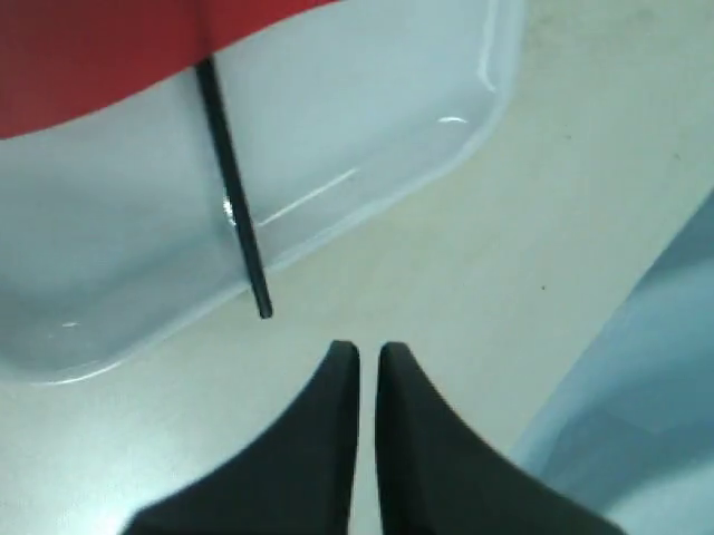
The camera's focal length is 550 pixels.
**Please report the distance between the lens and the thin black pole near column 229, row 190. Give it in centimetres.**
19.5cm

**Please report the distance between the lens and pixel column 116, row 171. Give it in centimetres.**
17.0cm

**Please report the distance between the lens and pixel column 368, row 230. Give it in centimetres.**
26.6cm

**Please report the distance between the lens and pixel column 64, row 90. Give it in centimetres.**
14.3cm

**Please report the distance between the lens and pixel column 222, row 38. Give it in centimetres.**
15.9cm

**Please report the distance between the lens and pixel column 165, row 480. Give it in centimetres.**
28.8cm

